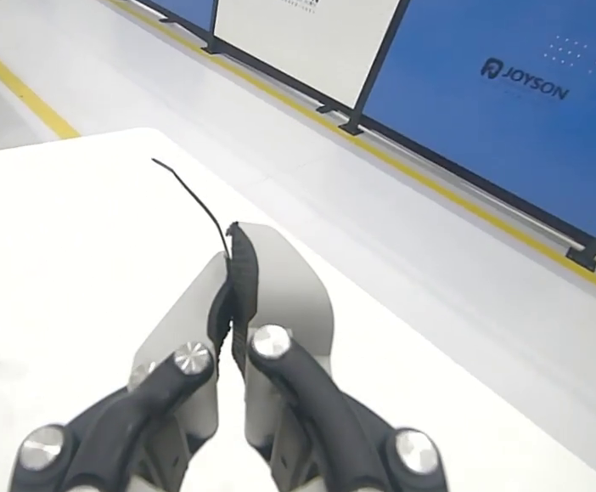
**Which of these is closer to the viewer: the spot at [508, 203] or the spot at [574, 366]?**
the spot at [574, 366]

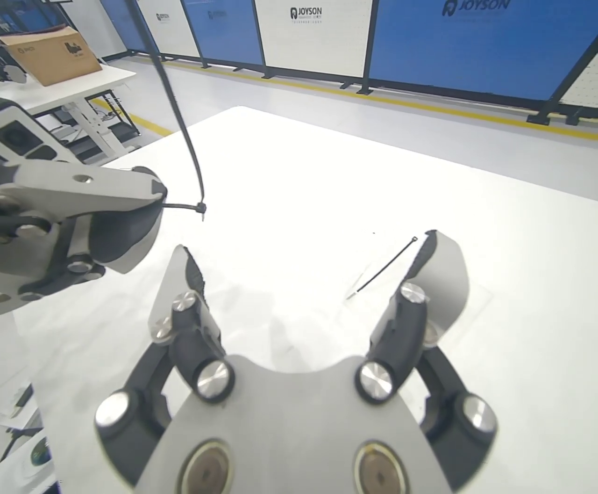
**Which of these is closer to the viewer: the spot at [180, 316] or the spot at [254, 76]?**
the spot at [180, 316]

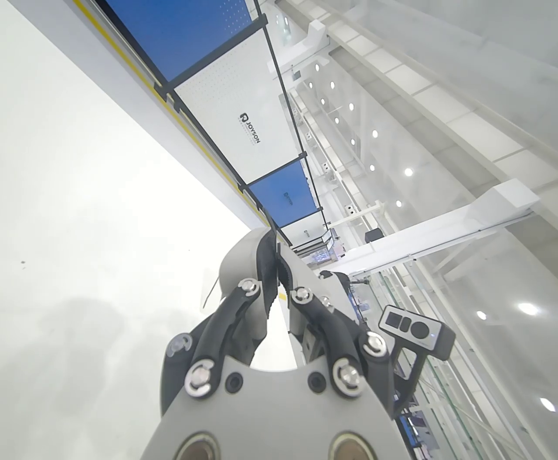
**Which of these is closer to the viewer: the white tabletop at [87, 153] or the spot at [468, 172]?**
the white tabletop at [87, 153]

